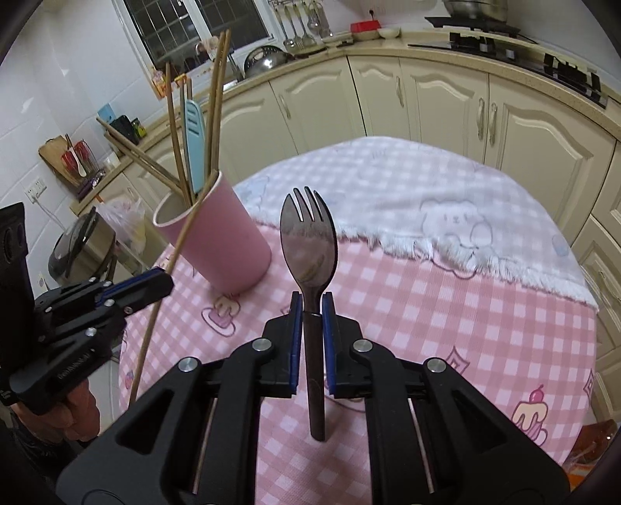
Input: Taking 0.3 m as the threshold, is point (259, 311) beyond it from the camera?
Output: no
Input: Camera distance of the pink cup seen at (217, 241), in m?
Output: 0.198 m
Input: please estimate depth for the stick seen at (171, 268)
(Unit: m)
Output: 0.158 m
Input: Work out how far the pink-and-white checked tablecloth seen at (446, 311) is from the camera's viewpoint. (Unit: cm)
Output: 16.6 cm
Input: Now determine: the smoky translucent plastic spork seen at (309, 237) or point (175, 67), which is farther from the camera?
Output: point (175, 67)
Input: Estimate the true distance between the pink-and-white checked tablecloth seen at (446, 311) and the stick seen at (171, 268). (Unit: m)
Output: 0.218 m
